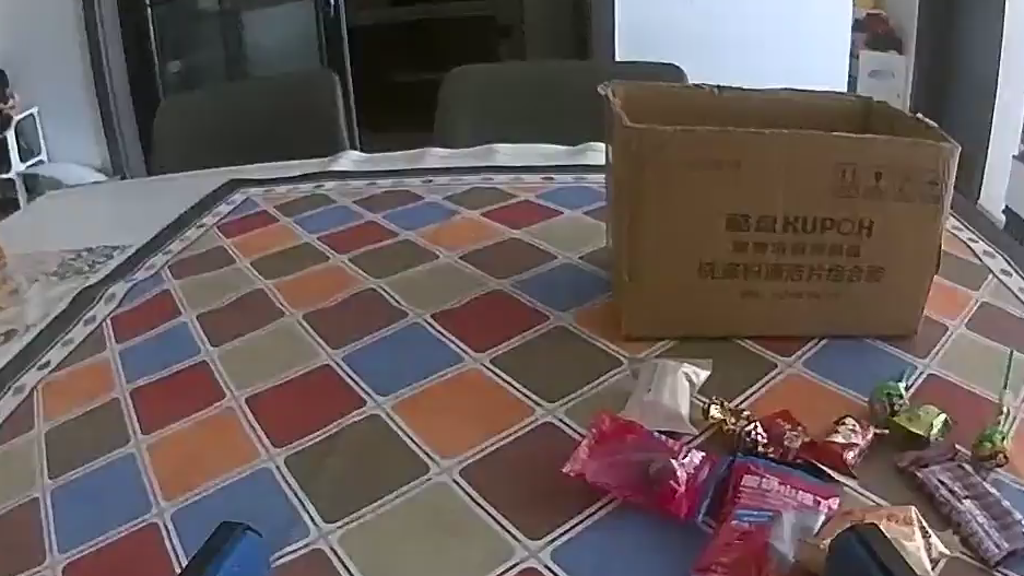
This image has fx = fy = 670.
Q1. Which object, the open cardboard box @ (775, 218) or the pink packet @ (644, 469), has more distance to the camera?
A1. the open cardboard box

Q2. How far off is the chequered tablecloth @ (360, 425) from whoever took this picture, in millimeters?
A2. 393 millimeters

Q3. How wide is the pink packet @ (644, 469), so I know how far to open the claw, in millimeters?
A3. 38 millimeters

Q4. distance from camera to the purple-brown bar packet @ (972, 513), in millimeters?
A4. 292 millimeters

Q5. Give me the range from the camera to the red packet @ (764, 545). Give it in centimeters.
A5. 26.9 centimeters

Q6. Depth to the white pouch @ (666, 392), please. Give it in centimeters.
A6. 36.8 centimeters

